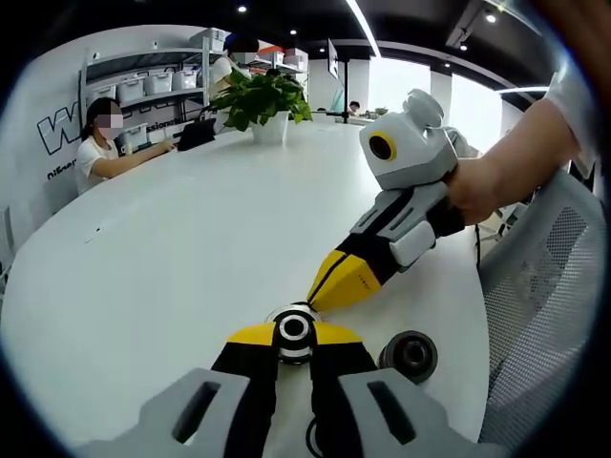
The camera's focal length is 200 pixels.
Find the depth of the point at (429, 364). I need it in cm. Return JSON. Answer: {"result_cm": 9.3}
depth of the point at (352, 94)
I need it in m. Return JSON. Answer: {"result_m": 4.090}
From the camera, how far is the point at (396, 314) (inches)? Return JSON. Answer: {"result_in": 5.9}
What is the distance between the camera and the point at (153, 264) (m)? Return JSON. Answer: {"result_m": 0.189}
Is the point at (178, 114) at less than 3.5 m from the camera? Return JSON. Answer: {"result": true}
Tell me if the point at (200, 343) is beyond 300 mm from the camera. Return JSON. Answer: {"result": false}
